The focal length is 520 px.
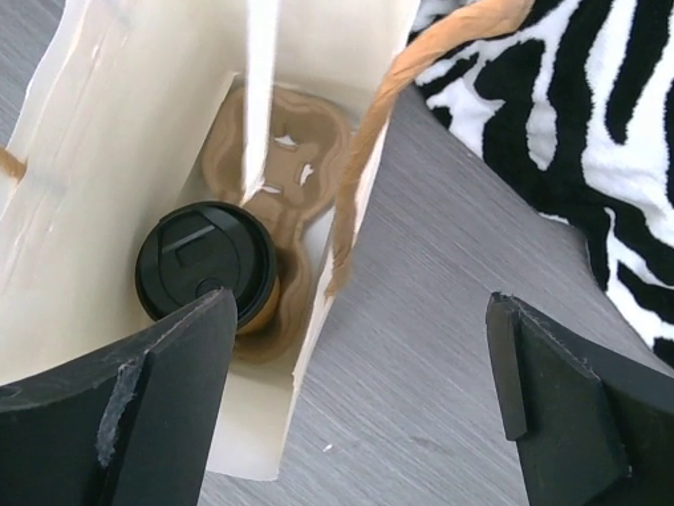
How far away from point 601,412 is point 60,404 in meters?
0.079

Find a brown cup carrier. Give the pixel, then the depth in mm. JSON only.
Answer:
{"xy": [277, 144], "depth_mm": 419}

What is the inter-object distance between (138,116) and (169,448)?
0.211m

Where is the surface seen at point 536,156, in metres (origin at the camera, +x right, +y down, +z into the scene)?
(0.175, -0.085, 0.442)

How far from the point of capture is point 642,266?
451 millimetres

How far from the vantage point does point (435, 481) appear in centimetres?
43.2

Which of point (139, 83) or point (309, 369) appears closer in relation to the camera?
point (139, 83)

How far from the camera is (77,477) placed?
0.075 metres

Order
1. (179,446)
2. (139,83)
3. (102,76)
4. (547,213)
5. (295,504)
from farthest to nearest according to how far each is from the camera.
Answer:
(547,213)
(295,504)
(139,83)
(102,76)
(179,446)

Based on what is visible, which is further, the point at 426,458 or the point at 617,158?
the point at 426,458

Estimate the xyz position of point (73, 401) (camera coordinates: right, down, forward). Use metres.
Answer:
(-0.036, 0.020, 0.074)

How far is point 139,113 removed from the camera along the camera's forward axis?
273 millimetres

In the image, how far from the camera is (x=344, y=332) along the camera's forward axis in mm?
438

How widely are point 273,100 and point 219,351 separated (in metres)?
0.312

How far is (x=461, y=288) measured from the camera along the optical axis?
0.451 meters

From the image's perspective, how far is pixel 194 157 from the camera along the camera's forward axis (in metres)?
0.403

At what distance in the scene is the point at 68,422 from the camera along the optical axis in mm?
72

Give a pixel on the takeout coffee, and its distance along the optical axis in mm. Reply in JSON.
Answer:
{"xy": [204, 263], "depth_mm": 325}

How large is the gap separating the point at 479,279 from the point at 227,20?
0.288m
